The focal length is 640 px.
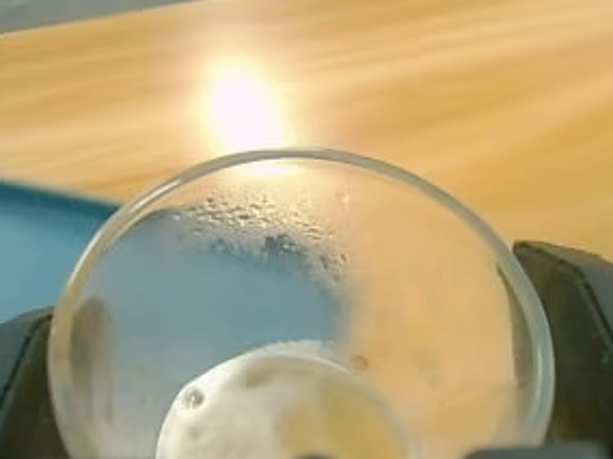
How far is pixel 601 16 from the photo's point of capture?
431 mm

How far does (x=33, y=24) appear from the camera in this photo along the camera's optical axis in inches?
66.99

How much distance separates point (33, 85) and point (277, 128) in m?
0.128

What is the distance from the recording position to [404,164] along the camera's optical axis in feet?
1.056

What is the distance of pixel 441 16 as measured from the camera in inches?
16.38

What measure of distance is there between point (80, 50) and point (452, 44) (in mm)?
210

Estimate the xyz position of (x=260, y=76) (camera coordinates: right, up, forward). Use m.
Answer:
(-0.025, 0.081, 0.361)

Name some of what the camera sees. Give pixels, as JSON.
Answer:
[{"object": "small clear glass", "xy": [305, 309]}]

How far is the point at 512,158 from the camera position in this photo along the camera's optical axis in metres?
0.333

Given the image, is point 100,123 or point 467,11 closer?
point 100,123

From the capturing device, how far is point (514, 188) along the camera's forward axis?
31.7 cm

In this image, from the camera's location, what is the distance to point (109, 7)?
177.1 cm

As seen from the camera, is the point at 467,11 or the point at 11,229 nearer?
the point at 11,229

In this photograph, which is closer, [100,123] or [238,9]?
[100,123]

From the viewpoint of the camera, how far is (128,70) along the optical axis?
35.5 cm

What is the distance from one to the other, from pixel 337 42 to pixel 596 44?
157mm

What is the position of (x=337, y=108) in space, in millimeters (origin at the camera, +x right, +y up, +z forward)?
(16, 62, 348)

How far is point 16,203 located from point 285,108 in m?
0.141
